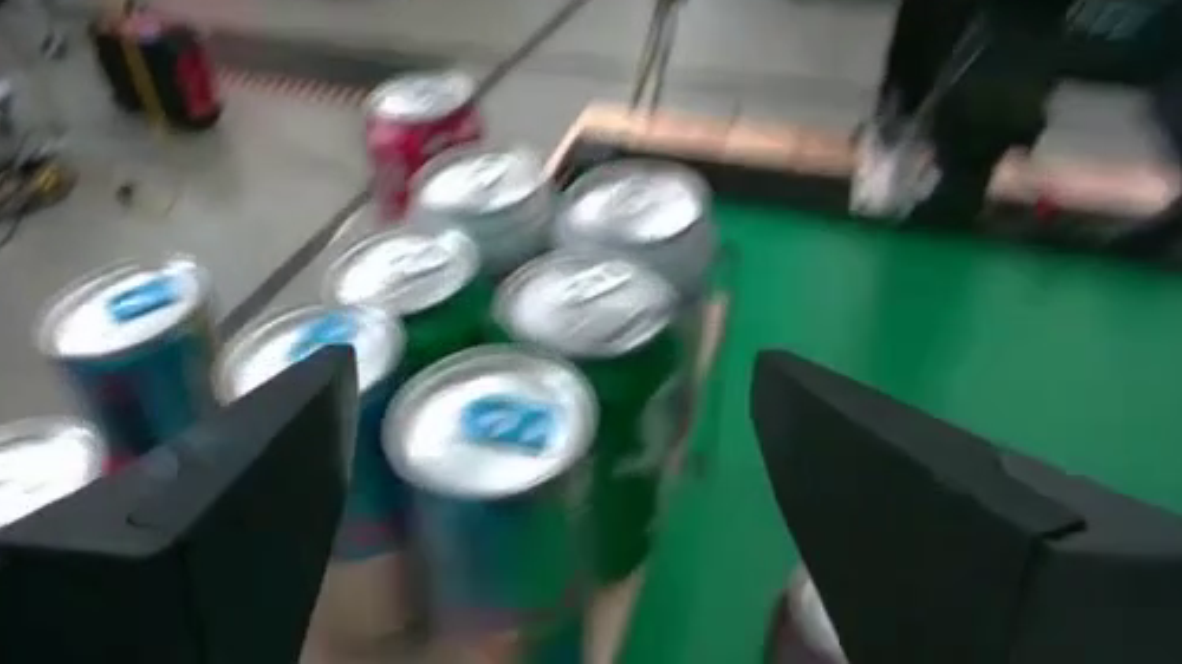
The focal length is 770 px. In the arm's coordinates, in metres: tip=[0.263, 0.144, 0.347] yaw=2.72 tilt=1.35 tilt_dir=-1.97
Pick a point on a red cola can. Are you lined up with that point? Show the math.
Red cola can: pixel (419, 109)
Going straight down, the gripper lands: below the picture
Gap right in the picture ≈ -0.050 m
Gap up in the picture ≈ 0.269 m
Picture right, in the arm's axes = (cos(yaw), sin(yaw)) = (cos(2.72), sin(2.72)) = (-0.912, 0.409)
Picture up, in the arm's axes = (-sin(yaw), cos(yaw)) = (-0.409, -0.912)
Move = gap right × picture right + gap up × picture up = -0.050 × (-0.912, 0.409) + 0.269 × (-0.409, -0.912) = (-0.064, -0.266) m
Target = tip + move = (0.263, 0.144) + (-0.064, -0.266) = (0.199, -0.122) m
Distance to move = √((-0.064)² + (-0.266)²) = 0.274 m
Lined up (within 0.02 m)? 0.274 ≥ 0.02, so no
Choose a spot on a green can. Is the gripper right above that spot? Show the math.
Green can: pixel (587, 306)
Going straight down, the gripper lands: below the picture
Gap right in the picture ≈ 0.015 m
Gap up in the picture ≈ 0.112 m
Picture right, in the arm's axes = (cos(yaw), sin(yaw)) = (cos(2.72), sin(2.72)) = (-0.912, 0.409)
Picture up, in the arm's axes = (-sin(yaw), cos(yaw)) = (-0.409, -0.912)
Move = gap right × picture right + gap up × picture up = 0.015 × (-0.912, 0.409) + 0.112 × (-0.409, -0.912) = (-0.059, -0.096) m
Target = tip + move = (0.263, 0.144) + (-0.059, -0.096) = (0.204, 0.048) m
Distance to move = √((-0.059)² + (-0.096)²) = 0.113 m
Lined up (within 0.02 m)? 0.113 ≥ 0.02, so no
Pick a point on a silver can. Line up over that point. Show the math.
Silver can: pixel (492, 414)
Going straight down, the gripper lands: below the picture
Gap right in the picture ≈ -0.015 m
Gap up in the picture ≈ 0.061 m
Picture right, in the arm's axes = (cos(yaw), sin(yaw)) = (cos(2.72), sin(2.72)) = (-0.912, 0.409)
Picture up, in the arm's axes = (-sin(yaw), cos(yaw)) = (-0.409, -0.912)
Move = gap right × picture right + gap up × picture up = -0.015 × (-0.912, 0.409) + 0.061 × (-0.409, -0.912) = (-0.011, -0.062) m
Target = tip + move = (0.263, 0.144) + (-0.011, -0.062) = (0.252, 0.082) m
Distance to move = √((-0.011)² + (-0.062)²) = 0.063 m
Already lined up (within 0.02 m)? 0.063 ≥ 0.02, so no
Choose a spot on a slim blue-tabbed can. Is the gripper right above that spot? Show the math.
Slim blue-tabbed can: pixel (126, 322)
Going straight down, the gripper lands: below the picture
Gap right in the picture ≈ -0.131 m
Gap up in the picture ≈ 0.106 m
Picture right, in the arm's axes = (cos(yaw), sin(yaw)) = (cos(2.72), sin(2.72)) = (-0.912, 0.409)
Picture up, in the arm's axes = (-sin(yaw), cos(yaw)) = (-0.409, -0.912)
Move = gap right × picture right + gap up × picture up = -0.131 × (-0.912, 0.409) + 0.106 × (-0.409, -0.912) = (0.076, -0.150) m
Target = tip + move = (0.263, 0.144) + (0.076, -0.150) = (0.339, -0.006) m
Distance to move = √(0.076² + (-0.150)²) = 0.168 m
Lined up (within 0.02 m)? 0.168 ≥ 0.02, so no
